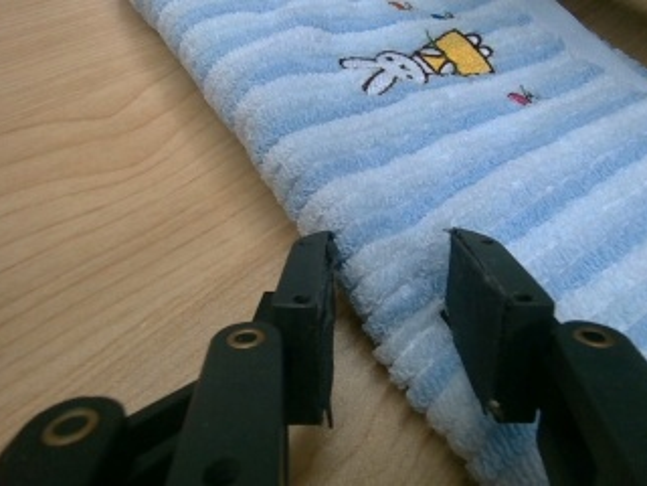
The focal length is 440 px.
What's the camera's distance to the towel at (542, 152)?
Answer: About 0.121m.
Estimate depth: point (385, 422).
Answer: About 0.101m.
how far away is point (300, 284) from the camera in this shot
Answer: About 0.077m.
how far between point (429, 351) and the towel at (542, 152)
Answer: About 0.071m.
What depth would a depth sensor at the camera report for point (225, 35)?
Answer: About 0.128m.
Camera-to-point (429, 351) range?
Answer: About 0.088m.
